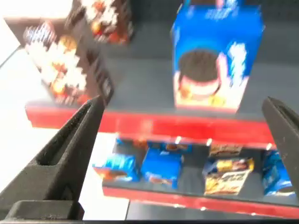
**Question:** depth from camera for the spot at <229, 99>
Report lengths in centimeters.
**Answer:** I'd estimate 27.6 cm.

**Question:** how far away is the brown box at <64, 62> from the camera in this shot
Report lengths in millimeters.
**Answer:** Its depth is about 273 mm.

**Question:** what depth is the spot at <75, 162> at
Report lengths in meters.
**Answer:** About 0.090 m.

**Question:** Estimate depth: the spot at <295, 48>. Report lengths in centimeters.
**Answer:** Its depth is about 36.3 cm.

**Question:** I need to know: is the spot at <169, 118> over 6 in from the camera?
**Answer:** Yes

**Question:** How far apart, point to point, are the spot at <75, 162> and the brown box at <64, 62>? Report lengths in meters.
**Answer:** Straight line: 0.216 m.

